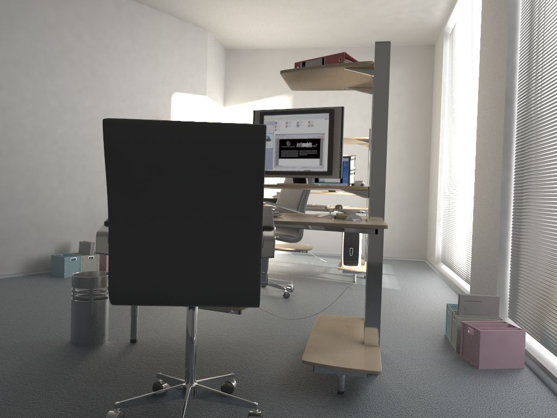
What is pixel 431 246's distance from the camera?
20.8 ft

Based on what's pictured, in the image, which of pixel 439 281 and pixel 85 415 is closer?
pixel 85 415

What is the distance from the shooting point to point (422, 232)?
6.74 meters

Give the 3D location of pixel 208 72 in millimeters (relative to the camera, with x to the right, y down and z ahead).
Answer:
(-938, -1828, 6471)

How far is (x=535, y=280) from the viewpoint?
2.67 m

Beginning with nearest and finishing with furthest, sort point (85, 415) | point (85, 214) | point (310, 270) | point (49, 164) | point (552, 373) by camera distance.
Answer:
point (85, 415) → point (552, 373) → point (49, 164) → point (85, 214) → point (310, 270)

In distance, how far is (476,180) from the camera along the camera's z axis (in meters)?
3.89

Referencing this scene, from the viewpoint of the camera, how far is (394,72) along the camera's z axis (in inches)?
266

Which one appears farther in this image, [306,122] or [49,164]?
[49,164]

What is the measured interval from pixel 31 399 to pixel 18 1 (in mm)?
3971

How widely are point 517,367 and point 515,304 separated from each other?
0.67 meters

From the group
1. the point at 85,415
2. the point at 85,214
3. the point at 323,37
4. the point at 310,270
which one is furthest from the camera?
the point at 323,37

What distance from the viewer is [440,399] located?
2023 mm

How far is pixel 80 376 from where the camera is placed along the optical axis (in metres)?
2.15

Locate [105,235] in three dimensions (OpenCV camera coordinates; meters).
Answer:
(-0.55, 0.09, 1.55)

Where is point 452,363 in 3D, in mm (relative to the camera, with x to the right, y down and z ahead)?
(893, 793, 2471)

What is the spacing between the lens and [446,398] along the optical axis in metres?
2.04

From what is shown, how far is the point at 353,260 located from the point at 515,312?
6.42 ft

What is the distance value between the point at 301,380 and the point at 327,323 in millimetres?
520

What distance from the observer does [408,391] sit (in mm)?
2099

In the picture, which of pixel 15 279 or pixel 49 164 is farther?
pixel 49 164

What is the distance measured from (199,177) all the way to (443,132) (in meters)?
5.03

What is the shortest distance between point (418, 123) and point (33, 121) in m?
4.80
